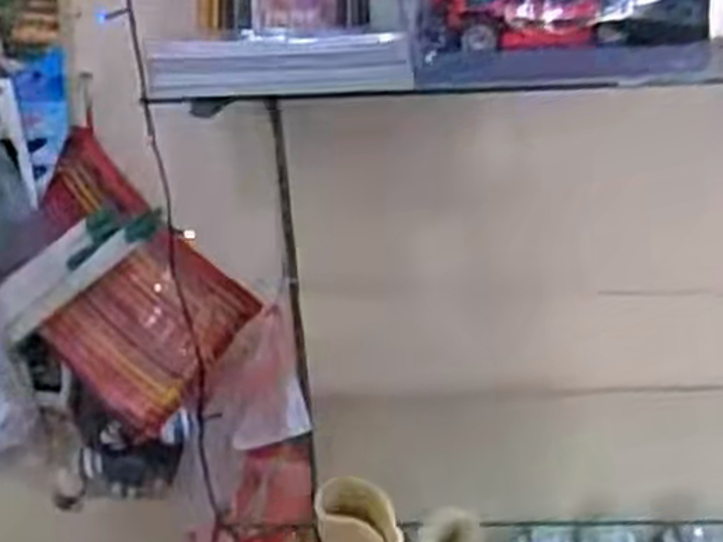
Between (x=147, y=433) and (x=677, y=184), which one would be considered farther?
(x=677, y=184)

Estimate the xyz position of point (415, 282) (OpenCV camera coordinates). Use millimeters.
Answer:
(72, 15, 1386)

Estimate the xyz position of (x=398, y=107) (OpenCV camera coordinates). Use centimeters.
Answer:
(4.7, -20.8, 132.0)

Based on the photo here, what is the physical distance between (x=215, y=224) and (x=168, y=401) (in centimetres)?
19.5

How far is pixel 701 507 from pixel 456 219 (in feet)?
1.58

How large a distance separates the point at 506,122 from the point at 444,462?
46.1 centimetres

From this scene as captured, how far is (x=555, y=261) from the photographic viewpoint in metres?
1.34

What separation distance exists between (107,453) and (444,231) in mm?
502

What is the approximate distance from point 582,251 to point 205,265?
498 millimetres

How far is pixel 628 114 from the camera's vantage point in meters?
1.25

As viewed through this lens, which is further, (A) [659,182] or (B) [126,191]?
(A) [659,182]

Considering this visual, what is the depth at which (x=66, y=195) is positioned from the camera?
1.12 m

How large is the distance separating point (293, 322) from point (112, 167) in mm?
263

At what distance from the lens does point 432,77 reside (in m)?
0.86

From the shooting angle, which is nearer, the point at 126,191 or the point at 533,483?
the point at 126,191

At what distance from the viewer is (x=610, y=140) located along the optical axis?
1270 mm

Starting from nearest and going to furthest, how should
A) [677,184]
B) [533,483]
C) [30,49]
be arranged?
[30,49], [677,184], [533,483]

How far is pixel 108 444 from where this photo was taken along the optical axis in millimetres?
1168

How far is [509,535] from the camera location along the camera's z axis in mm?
1188

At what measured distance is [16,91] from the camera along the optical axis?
1107 mm

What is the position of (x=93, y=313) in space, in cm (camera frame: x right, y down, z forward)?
(-28.0, 4.4, 110.1)

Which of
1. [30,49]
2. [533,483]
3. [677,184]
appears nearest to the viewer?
[30,49]

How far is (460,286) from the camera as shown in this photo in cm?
137.9
